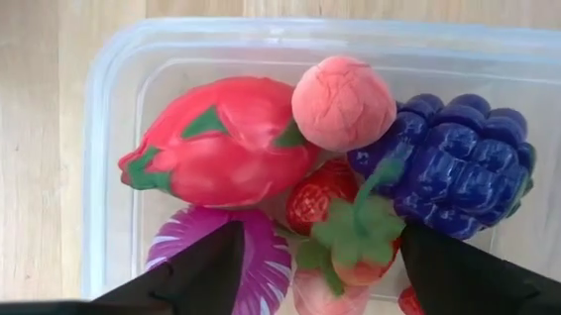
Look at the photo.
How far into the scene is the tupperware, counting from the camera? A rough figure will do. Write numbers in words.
One hundred twenty-nine millimetres.
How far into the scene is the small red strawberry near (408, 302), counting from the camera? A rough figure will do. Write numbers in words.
One hundred thirty-four millimetres.
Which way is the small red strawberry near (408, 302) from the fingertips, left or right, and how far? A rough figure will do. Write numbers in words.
Right thirty-seven millimetres.
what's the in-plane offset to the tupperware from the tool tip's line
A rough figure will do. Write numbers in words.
Right eighty-nine millimetres, up fifty-four millimetres.
